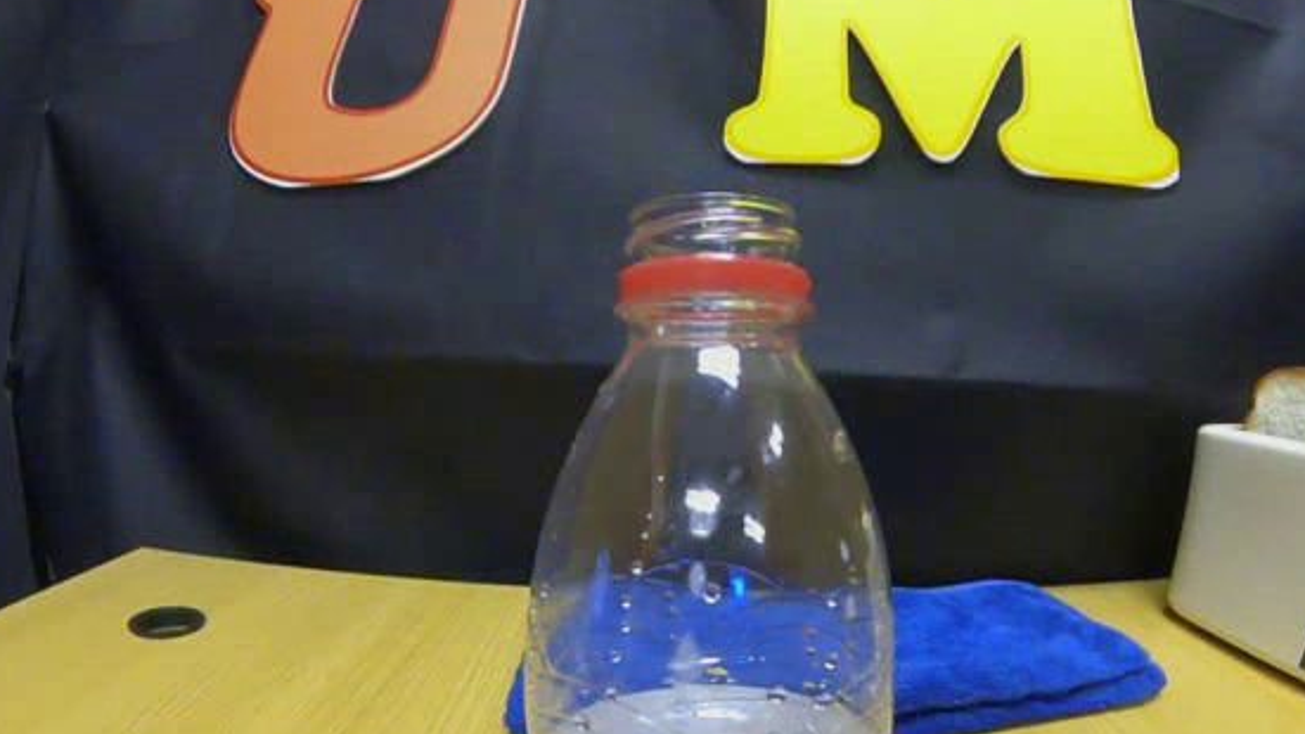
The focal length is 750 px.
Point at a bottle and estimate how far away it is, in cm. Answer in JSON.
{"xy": [711, 628], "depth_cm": 9.5}
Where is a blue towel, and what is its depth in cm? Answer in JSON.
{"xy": [1005, 657], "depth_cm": 34.1}
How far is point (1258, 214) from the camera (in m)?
0.429
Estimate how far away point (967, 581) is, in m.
0.500
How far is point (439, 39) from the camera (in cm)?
46.1
